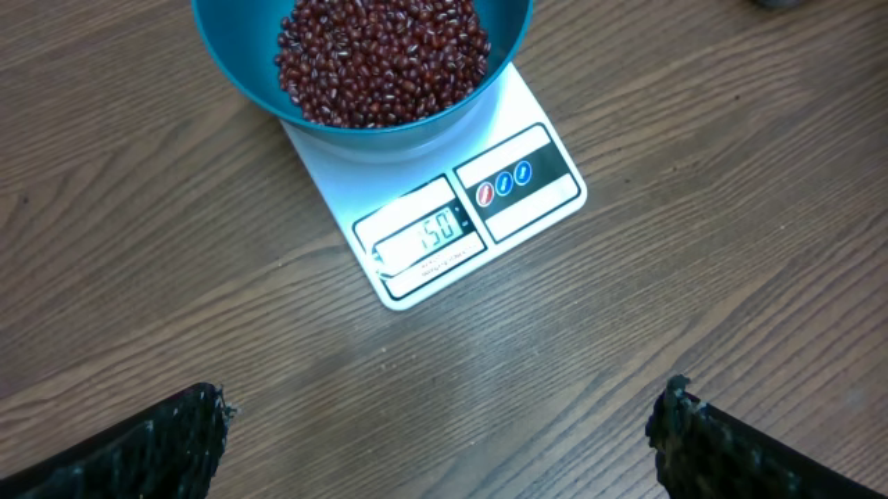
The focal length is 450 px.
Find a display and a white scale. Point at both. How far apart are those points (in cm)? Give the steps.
Display: pixel (436, 230), depth ≈ 28.7 cm
White scale: pixel (439, 203), depth ≈ 28.7 cm
Difference in the image plane ≈ 1.8 cm
Depth difference = 28.7 - 28.7 = 0.0 cm
Total distance = √(difference in the image plane² + depth difference²) = √(1.8² + 0.0²) = 1.8 cm
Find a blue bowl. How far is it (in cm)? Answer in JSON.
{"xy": [239, 22], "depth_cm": 24.6}
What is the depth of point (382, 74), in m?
0.259
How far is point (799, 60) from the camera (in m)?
0.337
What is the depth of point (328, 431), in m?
0.280
